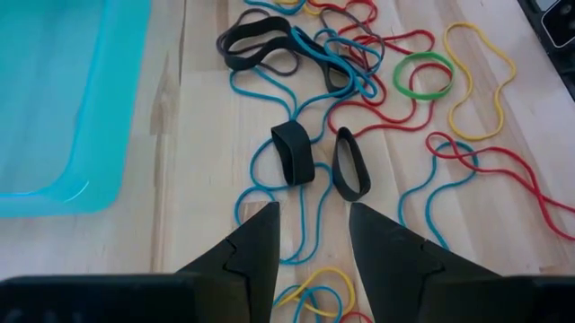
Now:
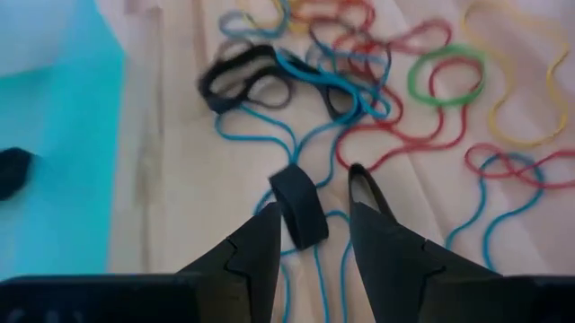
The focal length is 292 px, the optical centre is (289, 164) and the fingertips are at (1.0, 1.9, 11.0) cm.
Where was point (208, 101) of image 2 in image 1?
[226, 58]
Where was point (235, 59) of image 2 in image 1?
[253, 25]
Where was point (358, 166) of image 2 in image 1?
[345, 130]
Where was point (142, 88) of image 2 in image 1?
[165, 34]
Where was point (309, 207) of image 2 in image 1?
[303, 154]
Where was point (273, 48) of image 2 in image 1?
[289, 25]
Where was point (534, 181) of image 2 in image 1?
[471, 165]
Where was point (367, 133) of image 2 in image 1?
[355, 108]
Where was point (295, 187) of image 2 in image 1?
[294, 137]
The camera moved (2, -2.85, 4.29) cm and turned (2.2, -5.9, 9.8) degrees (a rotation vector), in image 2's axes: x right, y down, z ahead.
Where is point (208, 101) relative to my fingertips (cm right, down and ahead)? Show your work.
Match in image 1: (226, 58)
Lens distortion: small
Corrected for the turn = (226, 58) rotated by (-2.2, 5.9, -9.8) degrees = (242, 82)
Shift in x = 242 − 208 = 34 px
Pixels from centre = 242 − 289 = -47 px
Depth = (focal length × move right − pixels from centre × move ahead) ÷ shift = (292 × 2 − (-47) × 4.29) ÷ 34 = (584 − (-201.63)) ÷ 34 = 785.63 ÷ 34 = 23.1 cm
Right of the camera = (x − centre x) × depth ÷ focal length = (208 − 289) × 23.1 ÷ 292 = -6.4 cm
Down from the camera = (y − centre y) × depth ÷ focal length = (101 − 164) × 23.1 ÷ 292 = -5.0 cm
From the fingertips = (right, down, depth) − fingertips = (-6.4, -5.0, 23.1) − (1.0, 1.9, 11.0) = (-7.4, -6.9, 12.1) cm
Would closing now pinch that exact spot? no
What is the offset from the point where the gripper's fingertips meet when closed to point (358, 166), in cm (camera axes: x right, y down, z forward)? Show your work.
Match in image 1: (345, 130)
Lens distortion: small
Corrected for the turn = (345, 130) rotated by (-2.2, 5.9, -9.8) degrees = (371, 129)
Shift in y = 129 − 166 = -37 px
Pixels from centre = 129 − 164 = -35 px
Depth = (focal length × move down − pixels from centre × move ahead) ÷ shift = (292 × (-2.85) − (-35) × 4.29) ÷ (-37) = (-832.2 − (-150.15)) ÷ (-37) = -682.05 ÷ (-37) = 18.4 cm
Right of the camera = (x − centre x) × depth ÷ focal length = (358 − 289) × 18.4 ÷ 292 = 4.3 cm
Down from the camera = (y − centre y) × depth ÷ focal length = (166 − 164) × 18.4 ÷ 292 = 0.1 cm
From the fingertips = (right, down, depth) − fingertips = (4.3, 0.1, 18.4) − (1.0, 1.9, 11.0) = (3.3, -1.8, 7.4) cm
Would closing now pinch that exact spot? no
